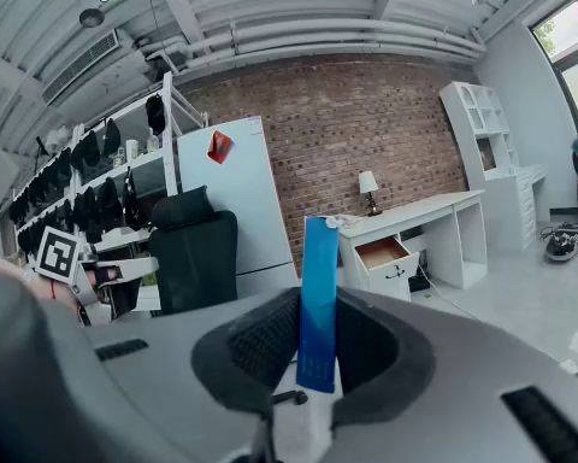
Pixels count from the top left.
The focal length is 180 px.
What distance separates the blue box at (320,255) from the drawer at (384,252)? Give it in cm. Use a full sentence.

The real-world distance between the blue box at (320,255) and the drawer at (384,252) is approximately 118.5 cm.

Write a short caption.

Gripper at work in a brick-walled room

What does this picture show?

A gripper holds a long blue object in a room with a brick wall, white furniture, a black chair and shelves hung with dark items.

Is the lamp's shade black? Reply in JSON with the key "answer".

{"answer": "no"}

